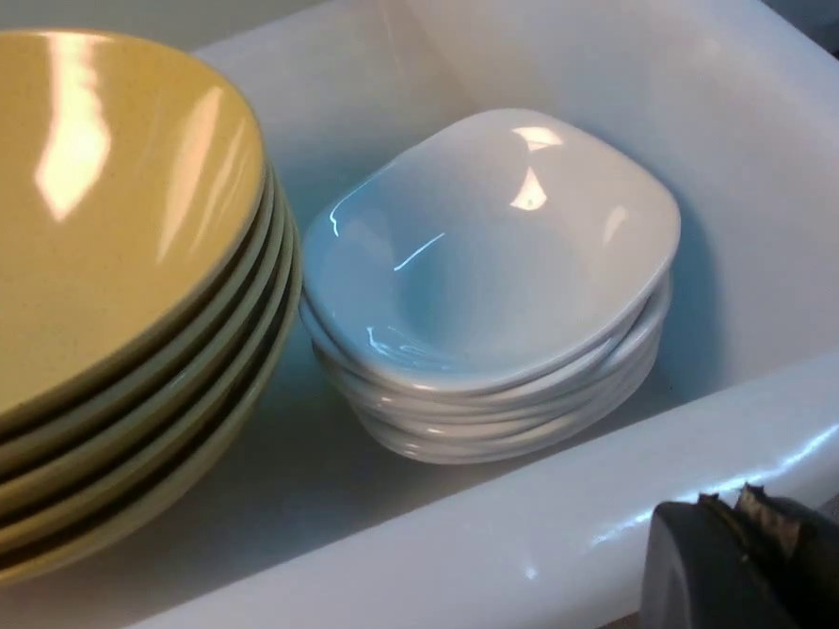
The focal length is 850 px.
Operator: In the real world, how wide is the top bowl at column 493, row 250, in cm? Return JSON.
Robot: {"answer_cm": 13}
